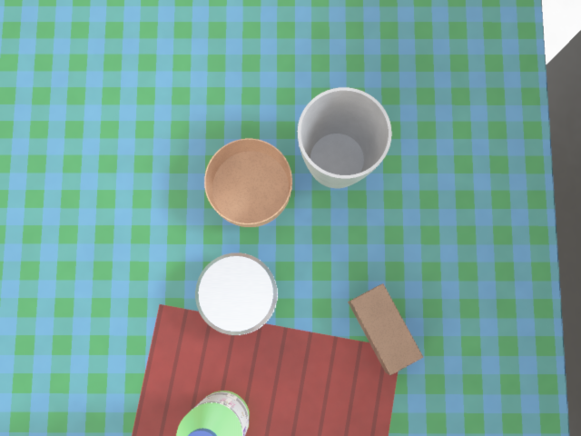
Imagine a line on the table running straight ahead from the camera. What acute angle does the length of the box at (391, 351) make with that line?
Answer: 27 deg
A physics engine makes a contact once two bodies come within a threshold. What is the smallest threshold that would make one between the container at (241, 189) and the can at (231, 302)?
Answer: 29 millimeters
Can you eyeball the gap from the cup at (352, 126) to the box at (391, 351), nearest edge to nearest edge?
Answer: 108 millimeters
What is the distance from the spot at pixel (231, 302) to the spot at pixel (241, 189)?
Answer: 129 millimeters
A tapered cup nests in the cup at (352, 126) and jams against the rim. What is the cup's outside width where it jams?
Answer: 84 millimeters
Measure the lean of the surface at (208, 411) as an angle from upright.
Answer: 24 deg
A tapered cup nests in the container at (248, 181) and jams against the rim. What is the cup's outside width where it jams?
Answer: 90 millimeters
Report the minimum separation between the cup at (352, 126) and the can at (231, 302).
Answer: 104 millimeters
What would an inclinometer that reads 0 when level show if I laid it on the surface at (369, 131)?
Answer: 83 deg
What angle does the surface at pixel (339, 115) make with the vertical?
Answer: 7 deg
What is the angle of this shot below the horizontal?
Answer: 81 deg
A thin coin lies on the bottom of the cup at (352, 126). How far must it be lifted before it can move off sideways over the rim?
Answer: 104 millimeters
